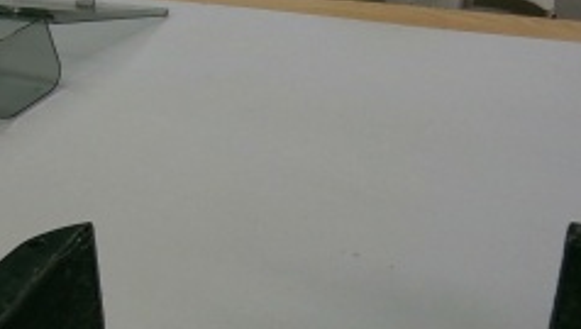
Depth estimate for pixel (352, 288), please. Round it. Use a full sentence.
The estimated depth of pixel (352, 288) from the camera is 0.19 m.
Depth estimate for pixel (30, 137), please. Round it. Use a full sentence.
The estimated depth of pixel (30, 137) from the camera is 0.30 m.
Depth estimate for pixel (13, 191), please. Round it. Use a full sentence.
The estimated depth of pixel (13, 191) from the camera is 0.26 m.
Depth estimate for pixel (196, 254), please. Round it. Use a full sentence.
The estimated depth of pixel (196, 254) from the camera is 0.21 m.
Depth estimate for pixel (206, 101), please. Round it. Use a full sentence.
The estimated depth of pixel (206, 101) from the camera is 0.32 m.
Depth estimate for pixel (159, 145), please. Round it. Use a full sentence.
The estimated depth of pixel (159, 145) from the camera is 0.28 m.
